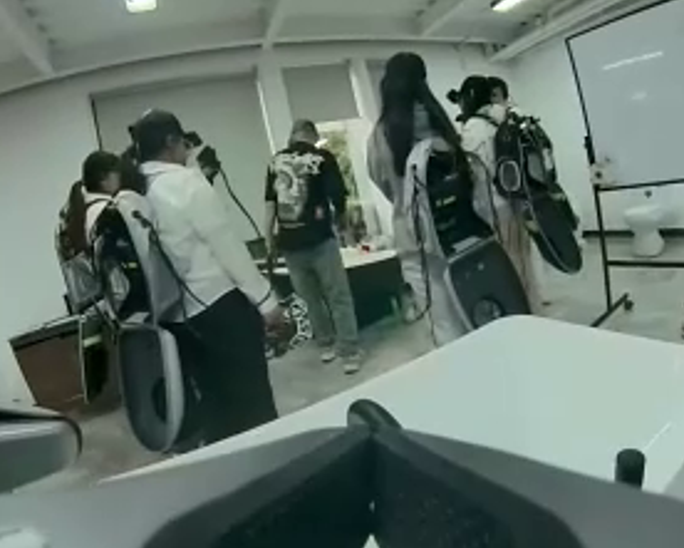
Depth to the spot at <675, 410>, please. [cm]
52.1

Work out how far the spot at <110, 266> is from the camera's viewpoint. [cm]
117.7

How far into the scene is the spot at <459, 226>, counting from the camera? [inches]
52.8

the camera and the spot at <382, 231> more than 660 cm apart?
No.

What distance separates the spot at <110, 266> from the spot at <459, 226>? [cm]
124.2

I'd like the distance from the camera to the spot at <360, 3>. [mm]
2980

